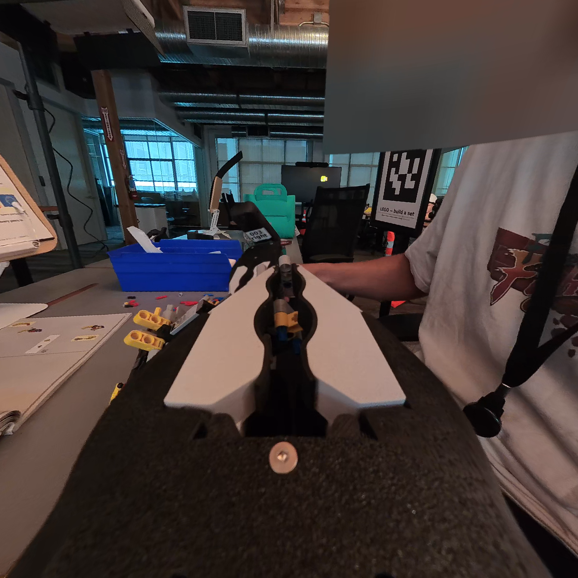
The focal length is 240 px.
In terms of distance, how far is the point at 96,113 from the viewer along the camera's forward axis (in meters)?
4.745

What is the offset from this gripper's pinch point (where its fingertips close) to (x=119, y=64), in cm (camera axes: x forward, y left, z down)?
(57.1, 50.5, -65.6)

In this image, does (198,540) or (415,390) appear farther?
(415,390)

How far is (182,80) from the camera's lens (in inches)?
192.32

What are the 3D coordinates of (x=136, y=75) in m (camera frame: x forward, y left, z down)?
(4.508, 2.829, -3.976)

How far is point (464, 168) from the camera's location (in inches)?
13.88

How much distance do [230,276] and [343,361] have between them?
0.357m

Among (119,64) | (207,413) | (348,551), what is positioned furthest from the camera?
(119,64)

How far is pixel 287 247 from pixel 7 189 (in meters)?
0.967

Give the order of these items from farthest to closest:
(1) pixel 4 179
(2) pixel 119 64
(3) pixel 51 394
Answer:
(2) pixel 119 64, (1) pixel 4 179, (3) pixel 51 394

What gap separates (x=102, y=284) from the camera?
2.172ft

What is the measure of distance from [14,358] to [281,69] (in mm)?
5781

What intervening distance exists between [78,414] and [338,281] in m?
0.424

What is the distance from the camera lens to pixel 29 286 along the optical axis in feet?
2.090

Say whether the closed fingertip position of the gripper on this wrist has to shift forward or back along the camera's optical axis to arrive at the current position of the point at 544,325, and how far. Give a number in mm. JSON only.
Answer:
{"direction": "forward", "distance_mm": 86}

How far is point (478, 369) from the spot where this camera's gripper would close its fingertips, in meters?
0.309

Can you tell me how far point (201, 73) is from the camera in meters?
4.716

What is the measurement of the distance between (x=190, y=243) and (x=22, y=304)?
1.323 ft

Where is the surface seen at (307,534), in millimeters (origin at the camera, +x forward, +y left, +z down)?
(40, -3, 41)

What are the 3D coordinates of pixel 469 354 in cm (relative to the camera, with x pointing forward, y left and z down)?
(32.3, -24.0, 8.7)

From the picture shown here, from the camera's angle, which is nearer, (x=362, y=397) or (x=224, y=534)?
(x=224, y=534)

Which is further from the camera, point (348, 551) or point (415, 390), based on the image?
point (415, 390)

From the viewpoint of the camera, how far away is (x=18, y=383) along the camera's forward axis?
30.1 centimetres

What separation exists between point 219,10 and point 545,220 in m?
3.996

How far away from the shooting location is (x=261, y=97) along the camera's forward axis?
485.9 cm

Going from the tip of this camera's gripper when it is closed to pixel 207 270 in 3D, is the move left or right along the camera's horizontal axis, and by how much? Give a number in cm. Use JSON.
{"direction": "left", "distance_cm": 20.1}

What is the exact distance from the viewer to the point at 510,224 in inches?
10.89
